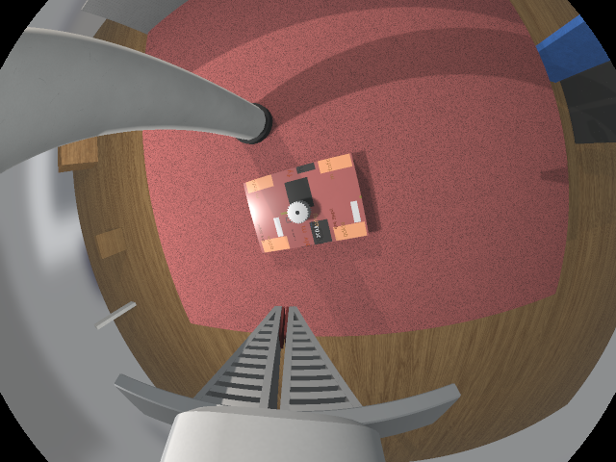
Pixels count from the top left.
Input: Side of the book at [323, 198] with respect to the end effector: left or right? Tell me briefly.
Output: In the photo, the book at [323, 198] is found to the right of the gripper.
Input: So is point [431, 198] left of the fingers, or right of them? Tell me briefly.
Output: Horizontally, point [431, 198] is offset from the gripper to the right.
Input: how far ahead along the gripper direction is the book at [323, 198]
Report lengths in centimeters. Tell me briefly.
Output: The approach-axis offset between the TCP and the book at [323, 198] is 30.8 cm.
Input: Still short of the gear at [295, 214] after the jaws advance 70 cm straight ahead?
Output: No.
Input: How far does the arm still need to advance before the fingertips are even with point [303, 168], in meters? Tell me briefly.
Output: Looking down the gripper's axis, the fingertips are behind point [303, 168] by 0.324 m.
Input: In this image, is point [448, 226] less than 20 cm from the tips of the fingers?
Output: No.
